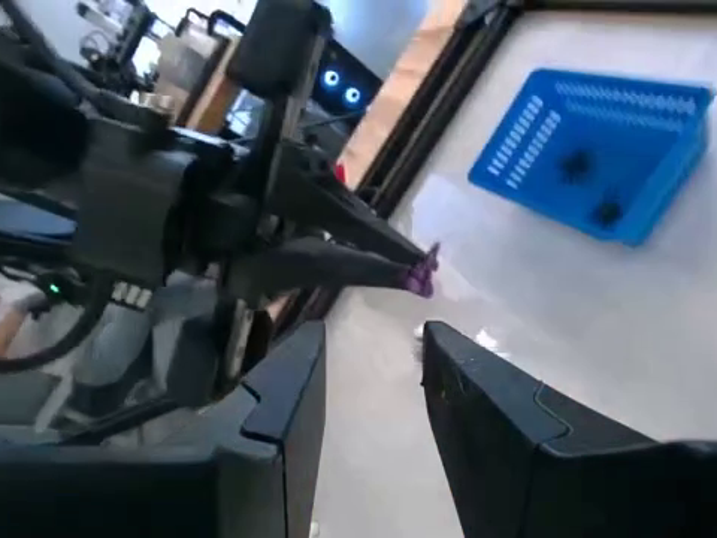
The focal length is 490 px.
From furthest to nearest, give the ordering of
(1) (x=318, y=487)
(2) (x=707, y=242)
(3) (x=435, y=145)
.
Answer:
(3) (x=435, y=145) → (1) (x=318, y=487) → (2) (x=707, y=242)

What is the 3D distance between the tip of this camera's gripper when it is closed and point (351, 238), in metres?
0.102

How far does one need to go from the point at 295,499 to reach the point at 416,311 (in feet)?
1.458

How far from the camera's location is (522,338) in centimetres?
40.6

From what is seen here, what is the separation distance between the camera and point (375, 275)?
0.687ft

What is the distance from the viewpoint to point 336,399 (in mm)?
548

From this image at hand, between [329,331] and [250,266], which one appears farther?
[329,331]

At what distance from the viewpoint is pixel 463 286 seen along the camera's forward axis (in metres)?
0.470

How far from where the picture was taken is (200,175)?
19.7 cm

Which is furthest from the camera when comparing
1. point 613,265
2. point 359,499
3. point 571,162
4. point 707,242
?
point 359,499

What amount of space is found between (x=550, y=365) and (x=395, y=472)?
0.584 ft

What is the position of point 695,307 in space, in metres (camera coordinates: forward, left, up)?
(0.323, -0.220, -0.025)

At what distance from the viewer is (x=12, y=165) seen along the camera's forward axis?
0.177 meters

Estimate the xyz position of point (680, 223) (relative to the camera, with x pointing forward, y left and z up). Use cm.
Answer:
(34.8, -22.7, 3.2)

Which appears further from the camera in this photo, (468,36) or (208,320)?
(468,36)

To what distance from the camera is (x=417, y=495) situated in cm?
42.7

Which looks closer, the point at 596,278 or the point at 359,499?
the point at 596,278

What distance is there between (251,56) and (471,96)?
0.429 metres

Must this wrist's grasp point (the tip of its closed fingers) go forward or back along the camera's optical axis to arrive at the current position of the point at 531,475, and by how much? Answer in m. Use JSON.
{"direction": "back", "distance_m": 0.047}

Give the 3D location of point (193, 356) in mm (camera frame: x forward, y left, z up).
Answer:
(216, 75, -39)

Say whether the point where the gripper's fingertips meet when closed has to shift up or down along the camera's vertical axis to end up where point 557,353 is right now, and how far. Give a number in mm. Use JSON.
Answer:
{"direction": "down", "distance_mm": 47}

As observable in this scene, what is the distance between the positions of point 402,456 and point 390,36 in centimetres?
181.1

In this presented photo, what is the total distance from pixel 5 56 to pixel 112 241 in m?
0.076

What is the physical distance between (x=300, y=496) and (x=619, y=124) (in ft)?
1.390

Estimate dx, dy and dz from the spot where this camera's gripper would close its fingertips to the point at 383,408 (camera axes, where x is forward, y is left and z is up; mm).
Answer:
(382, -18, -123)

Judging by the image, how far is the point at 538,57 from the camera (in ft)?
1.646

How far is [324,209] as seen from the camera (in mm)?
203
